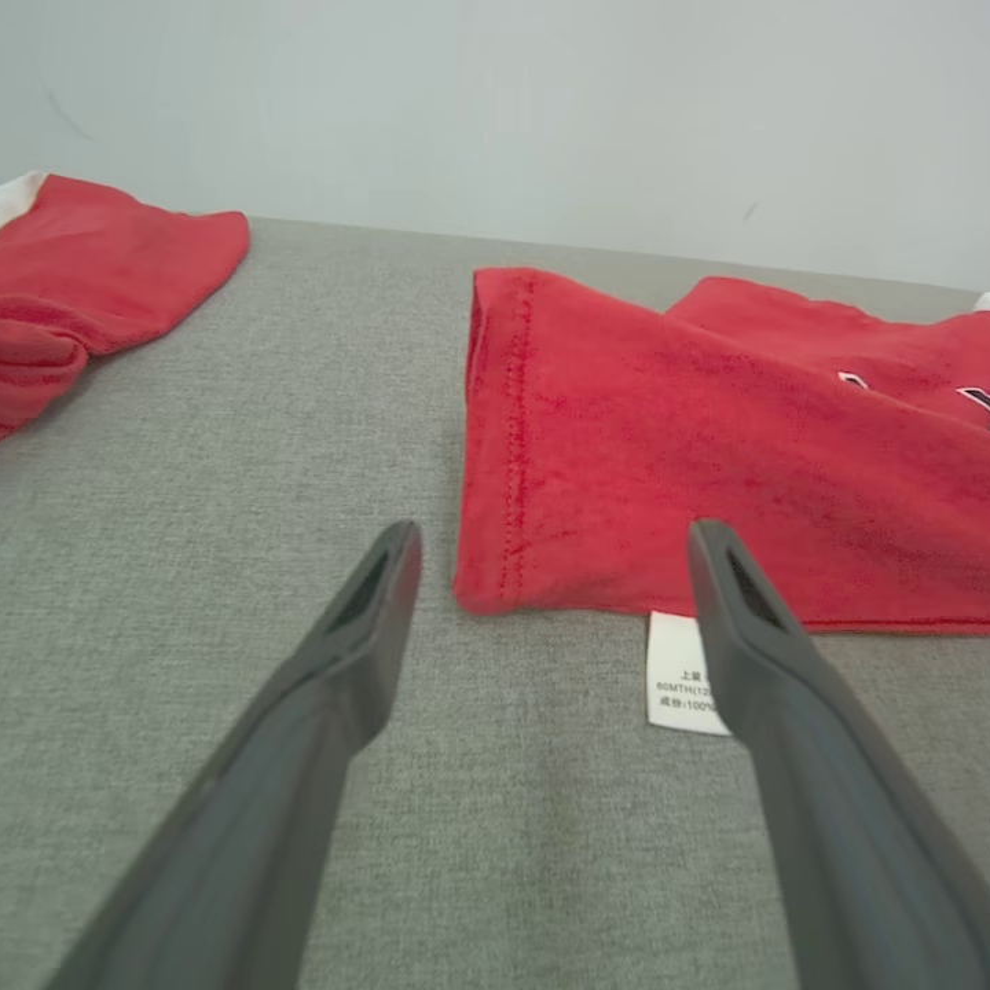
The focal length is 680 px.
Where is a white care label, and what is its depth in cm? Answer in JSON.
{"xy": [682, 703], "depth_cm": 16.8}
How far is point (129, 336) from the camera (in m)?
0.242
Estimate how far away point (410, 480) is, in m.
0.211
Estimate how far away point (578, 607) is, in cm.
18.2
